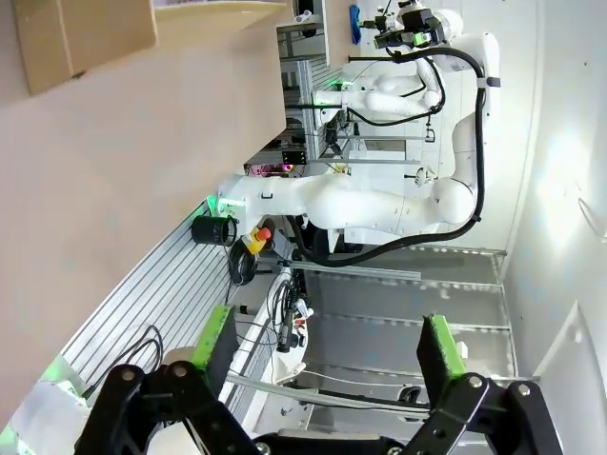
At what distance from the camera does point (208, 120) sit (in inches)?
27.50

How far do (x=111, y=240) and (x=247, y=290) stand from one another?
2.570ft

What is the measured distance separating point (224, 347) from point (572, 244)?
2.828 meters

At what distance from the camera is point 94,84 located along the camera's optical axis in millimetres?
404

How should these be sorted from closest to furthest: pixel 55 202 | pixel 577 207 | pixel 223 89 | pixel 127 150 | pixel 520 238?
pixel 55 202 → pixel 127 150 → pixel 223 89 → pixel 577 207 → pixel 520 238

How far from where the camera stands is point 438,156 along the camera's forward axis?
124.32 inches

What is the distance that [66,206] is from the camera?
38.7 centimetres

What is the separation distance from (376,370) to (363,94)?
2.262 metres

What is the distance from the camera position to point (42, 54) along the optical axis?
0.272m

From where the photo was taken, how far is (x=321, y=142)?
6.626 ft

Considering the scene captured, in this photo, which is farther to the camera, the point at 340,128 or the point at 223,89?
the point at 340,128

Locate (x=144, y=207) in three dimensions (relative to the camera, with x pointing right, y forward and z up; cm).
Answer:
(-26.9, 54.3, 3.4)

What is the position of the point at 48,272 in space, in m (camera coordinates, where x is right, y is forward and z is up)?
(-0.332, 0.361, -0.058)

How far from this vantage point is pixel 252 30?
32.35 inches

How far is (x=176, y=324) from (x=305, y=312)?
2.362 ft

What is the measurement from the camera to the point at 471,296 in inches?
130.06

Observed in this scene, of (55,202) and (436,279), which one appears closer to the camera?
(55,202)

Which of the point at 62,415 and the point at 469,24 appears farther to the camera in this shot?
the point at 469,24

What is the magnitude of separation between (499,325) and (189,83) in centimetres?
348.3

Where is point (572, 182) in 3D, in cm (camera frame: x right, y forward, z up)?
(207.5, 208.4, 35.9)

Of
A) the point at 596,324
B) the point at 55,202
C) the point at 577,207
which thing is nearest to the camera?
the point at 55,202

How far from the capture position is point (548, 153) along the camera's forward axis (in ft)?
8.234

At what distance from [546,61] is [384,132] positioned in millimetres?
1788
